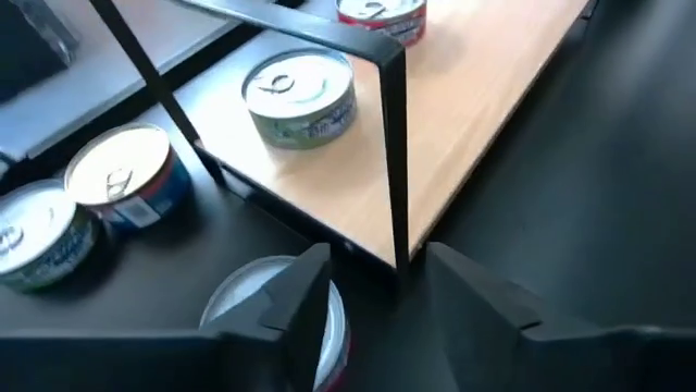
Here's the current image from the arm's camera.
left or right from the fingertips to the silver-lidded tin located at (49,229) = Left
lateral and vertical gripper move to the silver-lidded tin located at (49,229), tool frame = Left by 249 millimeters, down by 61 millimeters
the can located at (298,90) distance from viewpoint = 263 millimeters
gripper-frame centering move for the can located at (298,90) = Left by 50 millimeters, up by 41 millimeters
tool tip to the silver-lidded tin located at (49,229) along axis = 153 millimeters
